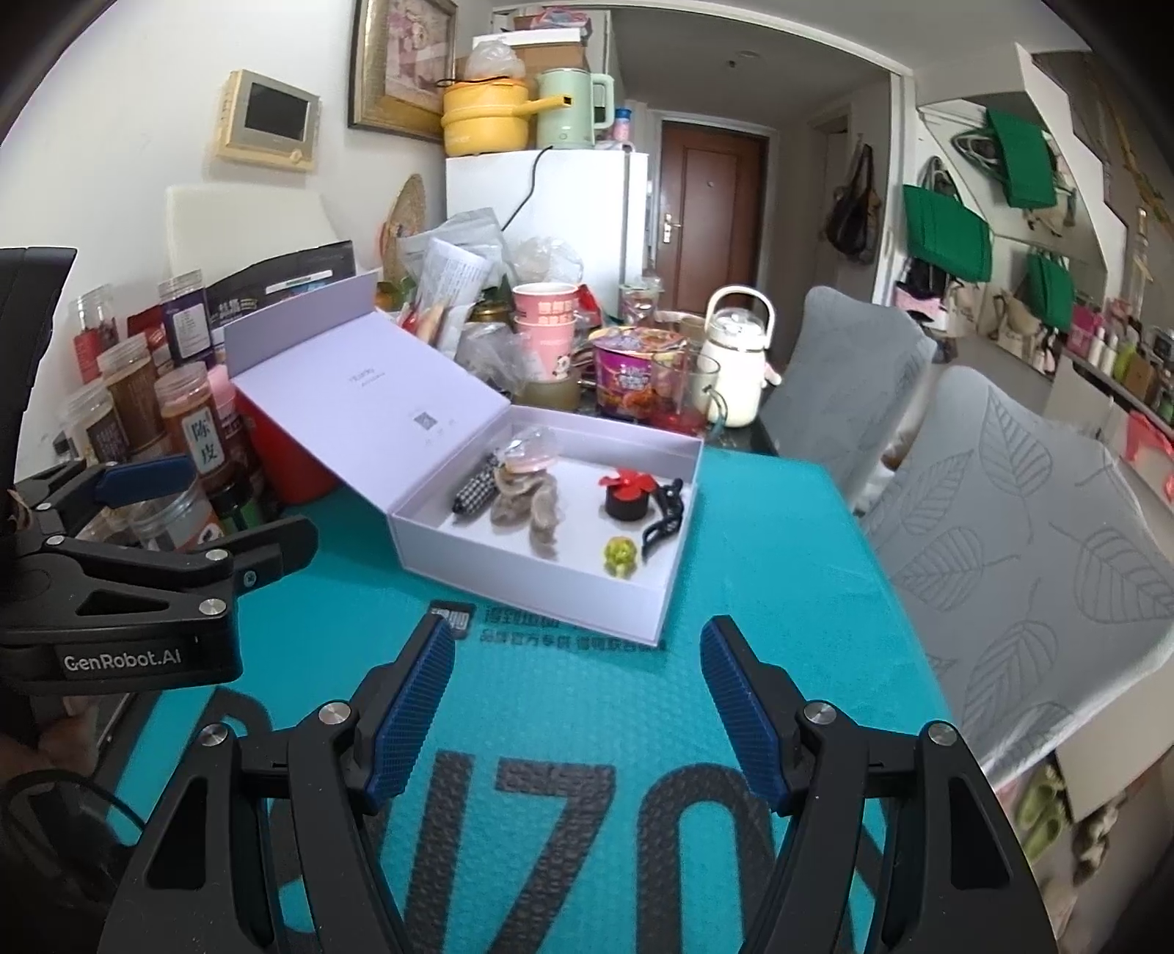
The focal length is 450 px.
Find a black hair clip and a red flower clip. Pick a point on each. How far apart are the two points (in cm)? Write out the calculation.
Black hair clip: at (666, 494), depth ≈ 42.9 cm
Red flower clip: at (629, 485), depth ≈ 42.1 cm
Difference in the image plane ≈ 3.8 cm
Depth difference = 42.9 − 42.1 = 0.8 cm
Distance = √(difference in the image plane² + depth difference²) = √(3.8² + 0.8²) = 3.9 cm
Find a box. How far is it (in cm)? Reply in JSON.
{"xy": [397, 419], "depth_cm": 40.1}
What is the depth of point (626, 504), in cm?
41.0
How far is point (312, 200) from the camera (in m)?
0.556
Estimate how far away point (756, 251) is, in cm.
326.7
